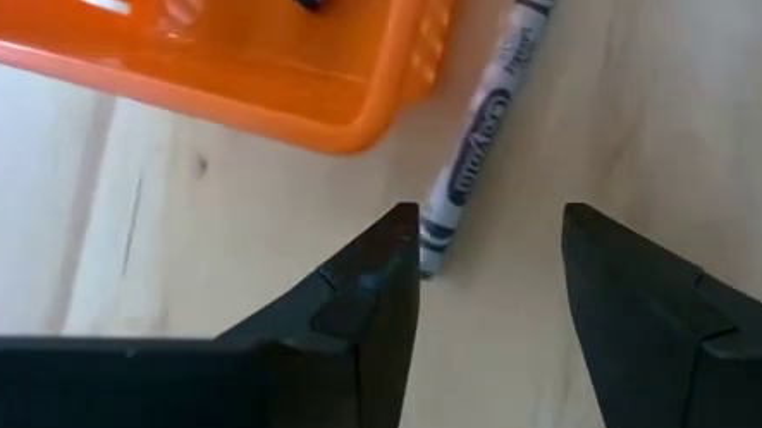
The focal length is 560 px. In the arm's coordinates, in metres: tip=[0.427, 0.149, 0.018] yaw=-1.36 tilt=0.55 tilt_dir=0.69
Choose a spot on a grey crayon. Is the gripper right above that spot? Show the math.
Grey crayon: at (496, 98)
Spot straight below the gripper: (516, 228)
Error right in the picture ≈ -0.004 m
Error up in the picture ≈ 0.030 m
Picture right, in the arm's axes = (cos(yaw), sin(yaw)) = (cos(-1.36), sin(-1.36)) = (0.209, -0.978)
Picture up, in the arm's axes = (-sin(yaw), cos(yaw)) = (0.978, 0.209)
Move = error right · picture right + error up · picture up = -0.004 · (0.209, -0.978) + 0.030 · (0.978, 0.209) = (0.029, 0.010) m
Goal = tip + move = (0.427, 0.149) + (0.029, 0.010) = (0.456, 0.159) m
Distance to move = √(0.029² + 0.010²) = 0.031 m
Lined up (within 0.02 m)? 0.031 ≥ 0.02, so no
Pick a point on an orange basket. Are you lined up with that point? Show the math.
Orange basket: at (102, 12)
Spot straight below the gripper: (516, 228)
Error right in the picture ≈ -0.105 m
Error up in the picture ≈ 0.056 m
Picture right, in the arm's axes = (cos(yaw), sin(yaw)) = (cos(-1.36), sin(-1.36)) = (0.209, -0.978)
Picture up, in the arm's axes = (-sin(yaw), cos(yaw)) = (0.978, 0.209)
Move = error right · picture right + error up · picture up = -0.105 · (0.209, -0.978) + 0.056 · (0.978, 0.209) = (0.033, 0.114) m
Goal = tip + move = (0.427, 0.149) + (0.033, 0.114) = (0.460, 0.263) m
Distance to move = √(0.033² + 0.114²) = 0.119 m
Lined up (within 0.02 m)? 0.119 ≥ 0.02, so no
